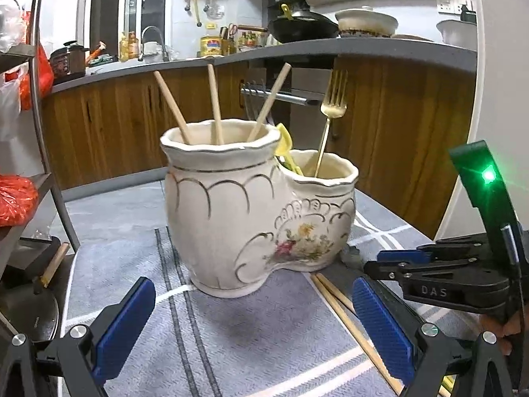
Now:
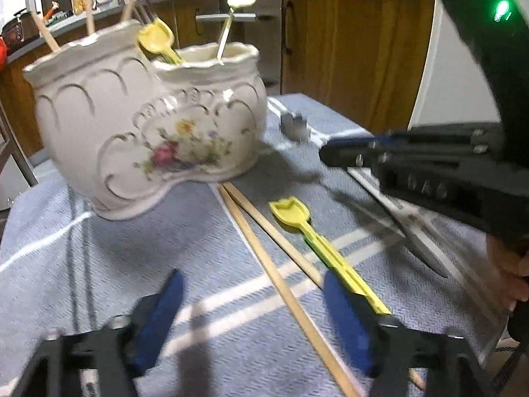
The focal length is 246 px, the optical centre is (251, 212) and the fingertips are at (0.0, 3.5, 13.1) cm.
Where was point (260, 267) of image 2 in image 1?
[354, 341]
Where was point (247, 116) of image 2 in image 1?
[347, 224]
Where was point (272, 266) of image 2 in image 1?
[363, 339]
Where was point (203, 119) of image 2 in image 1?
[320, 225]
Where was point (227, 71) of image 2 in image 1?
[341, 189]
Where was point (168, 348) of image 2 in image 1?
out of view
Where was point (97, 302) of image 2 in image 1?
[217, 370]
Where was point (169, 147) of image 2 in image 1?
[289, 244]
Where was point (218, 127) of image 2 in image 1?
[328, 232]
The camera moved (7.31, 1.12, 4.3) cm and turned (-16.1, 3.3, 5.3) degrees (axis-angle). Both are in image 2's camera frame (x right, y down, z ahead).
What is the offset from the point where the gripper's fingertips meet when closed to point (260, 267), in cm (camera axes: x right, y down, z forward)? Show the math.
Same point in image 1: (354, 341)
Lens distortion: too large to triangulate
Depth by eye ≈ 14.5 cm
Right of the camera = (x - centre x) * depth / focal length = (260 - 251) * 14.5 / 246 = 0.5 cm
Down from the camera = (y - centre y) * depth / focal length = (267 - 212) * 14.5 / 246 = 3.2 cm
From the fingertips = (right, down, depth) - fingertips = (0.5, 3.2, 14.5) - (0.0, 3.5, 13.1) = (0.5, -0.3, 1.4) cm
Between the fingers? maybe
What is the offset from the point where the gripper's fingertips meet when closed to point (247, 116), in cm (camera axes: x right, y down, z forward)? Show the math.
Same point in image 1: (347, 224)
Lens distortion: too large to triangulate
Depth by eye ≈ 15.9 cm
Right of the camera ≈ -0.2 cm
Down from the camera ≈ -6.5 cm
From the fingertips = (right, down, depth) - fingertips = (-0.2, -6.5, 15.9) - (0.0, 3.5, 13.1) = (-0.2, -10.0, 2.8) cm
Between the fingers? no
